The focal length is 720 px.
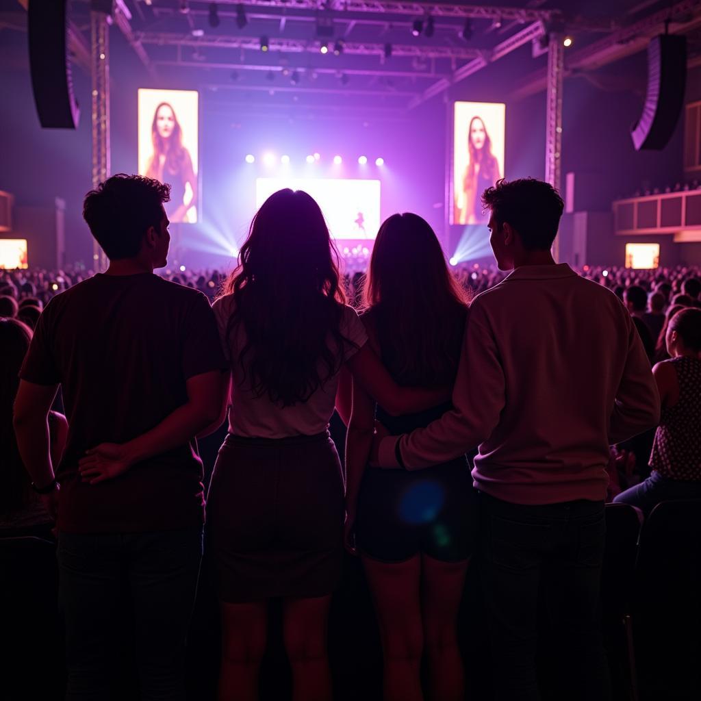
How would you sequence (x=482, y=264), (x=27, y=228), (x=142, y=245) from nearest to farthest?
(x=142, y=245), (x=27, y=228), (x=482, y=264)

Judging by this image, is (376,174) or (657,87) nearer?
(657,87)

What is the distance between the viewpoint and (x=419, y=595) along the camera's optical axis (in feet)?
6.37

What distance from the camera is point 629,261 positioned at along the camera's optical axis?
2200 centimetres

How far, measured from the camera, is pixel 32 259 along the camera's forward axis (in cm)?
2011

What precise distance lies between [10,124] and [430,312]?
74.0 feet

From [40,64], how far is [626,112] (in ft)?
61.8

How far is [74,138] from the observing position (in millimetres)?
22391

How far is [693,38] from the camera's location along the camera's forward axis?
16.4 m

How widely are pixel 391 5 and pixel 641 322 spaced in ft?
39.4

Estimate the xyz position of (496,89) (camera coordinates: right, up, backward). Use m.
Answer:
(4.48, 8.01, -22.06)

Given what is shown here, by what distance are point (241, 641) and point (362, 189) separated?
25412mm

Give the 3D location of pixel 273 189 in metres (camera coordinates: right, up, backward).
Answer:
(-2.72, 5.70, -25.44)

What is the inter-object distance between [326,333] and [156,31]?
716 inches

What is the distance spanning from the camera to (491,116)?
58.1ft

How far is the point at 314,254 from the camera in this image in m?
1.79

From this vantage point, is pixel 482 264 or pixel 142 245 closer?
pixel 142 245

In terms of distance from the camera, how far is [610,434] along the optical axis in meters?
1.95

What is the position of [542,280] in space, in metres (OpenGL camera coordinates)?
(0.47, 0.17, -1.77)

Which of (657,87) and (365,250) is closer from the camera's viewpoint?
(657,87)

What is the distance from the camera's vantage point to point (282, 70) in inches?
781

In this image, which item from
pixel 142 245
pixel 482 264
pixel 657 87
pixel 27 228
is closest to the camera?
pixel 142 245

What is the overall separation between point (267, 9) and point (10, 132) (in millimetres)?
9751
